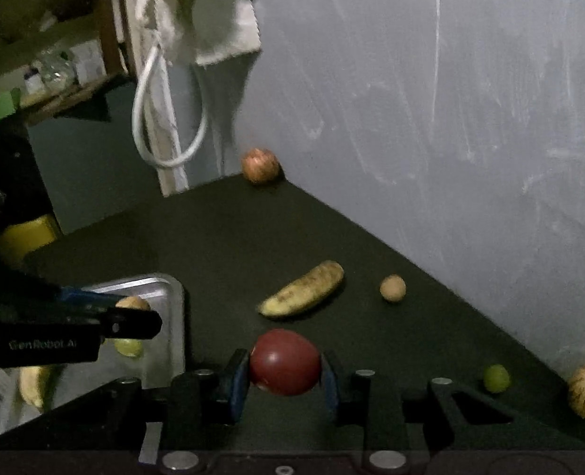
- Can you tell how far the spot at (x=187, y=287) is from the camera?
- roughly 15.7 in
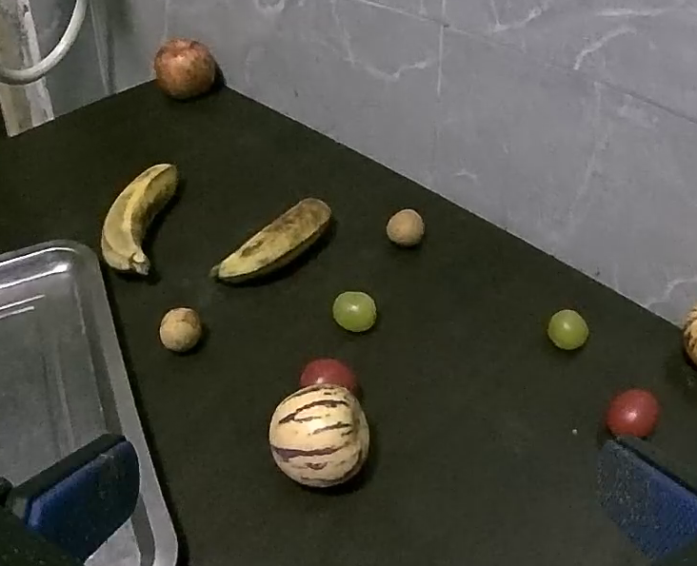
- Can you tell how far the spot at (x=588, y=261) is from the camera?
- roughly 19.9 in
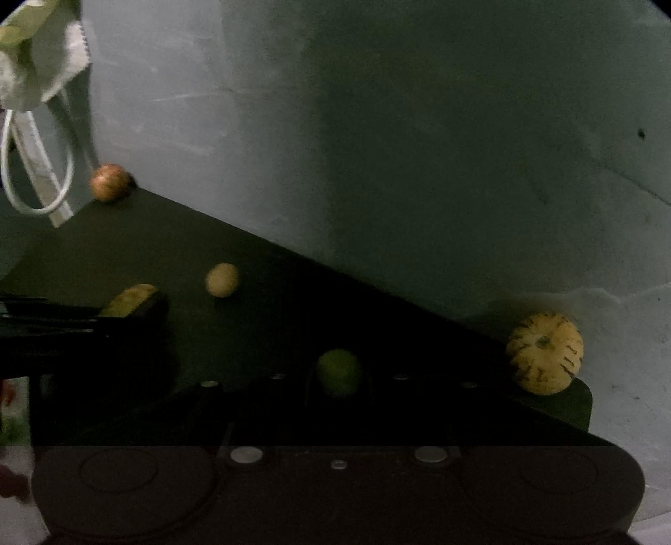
- Can you tell how far the spot at (x=91, y=330) is from the camera?
- roughly 5.2 in
